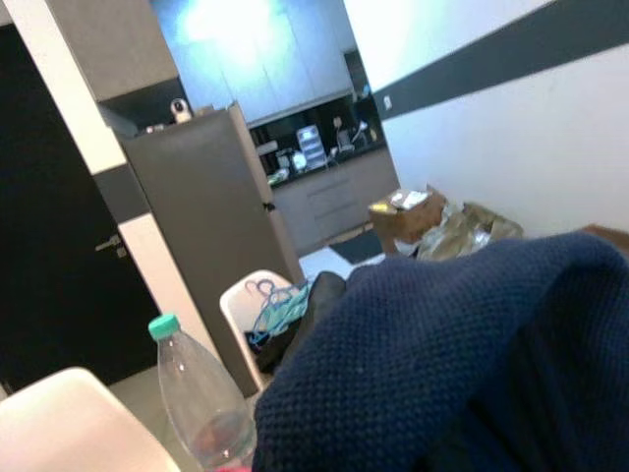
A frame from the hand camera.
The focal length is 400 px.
Query: What depth would a depth sensor at the camera report for point (x=550, y=384)?
Result: 0.074 meters
Query: Which of point (x=607, y=336) and point (x=463, y=45) is at the front, depth-wise?
Result: point (x=607, y=336)
Query: What's the range from the camera to point (x=380, y=344)?
Result: 0.067 meters
Query: What's the z-distance of point (x=569, y=329) from the camera?
Result: 0.077 meters
Query: What's the camera's distance to point (x=458, y=372)?
Result: 0.062 meters
Query: Depth reading at point (x=504, y=338)?
Result: 0.065 meters
Query: Say how far point (x=380, y=344) is from point (x=504, y=338).
Result: 0.020 meters
